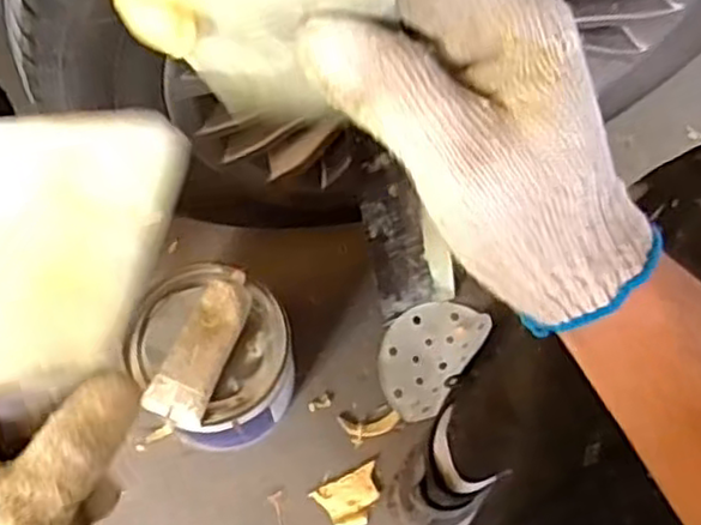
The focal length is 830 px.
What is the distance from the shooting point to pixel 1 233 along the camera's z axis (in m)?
0.278

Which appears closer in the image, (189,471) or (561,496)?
(561,496)

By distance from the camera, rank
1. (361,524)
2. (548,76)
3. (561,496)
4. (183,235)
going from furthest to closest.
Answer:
(183,235), (361,524), (561,496), (548,76)

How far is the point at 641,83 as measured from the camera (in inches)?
33.35

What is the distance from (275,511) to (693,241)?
54.1 centimetres

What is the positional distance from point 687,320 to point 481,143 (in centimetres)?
9.7

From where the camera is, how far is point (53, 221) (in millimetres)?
277

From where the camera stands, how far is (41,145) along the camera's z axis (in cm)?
26.5

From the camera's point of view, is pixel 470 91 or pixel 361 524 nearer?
pixel 470 91

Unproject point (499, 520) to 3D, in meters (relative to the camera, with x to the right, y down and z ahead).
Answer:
(0.086, 0.149, 0.476)

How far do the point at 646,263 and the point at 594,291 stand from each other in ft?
0.063

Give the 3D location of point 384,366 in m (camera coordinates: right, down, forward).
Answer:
(0.036, 0.113, 0.904)

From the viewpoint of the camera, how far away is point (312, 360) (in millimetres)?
916

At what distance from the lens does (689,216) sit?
47.3 centimetres

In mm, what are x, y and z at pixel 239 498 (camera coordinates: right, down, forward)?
(-117, 247, 866)

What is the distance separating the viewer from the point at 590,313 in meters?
0.262

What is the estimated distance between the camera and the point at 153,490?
2.898ft

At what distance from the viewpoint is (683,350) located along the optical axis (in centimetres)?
27.2

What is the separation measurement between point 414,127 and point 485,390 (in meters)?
0.490

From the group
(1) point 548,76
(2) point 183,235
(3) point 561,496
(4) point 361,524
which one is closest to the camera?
(1) point 548,76

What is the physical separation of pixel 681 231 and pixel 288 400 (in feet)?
1.686

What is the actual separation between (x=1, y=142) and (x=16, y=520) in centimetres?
12.5

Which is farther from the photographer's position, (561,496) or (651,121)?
(651,121)
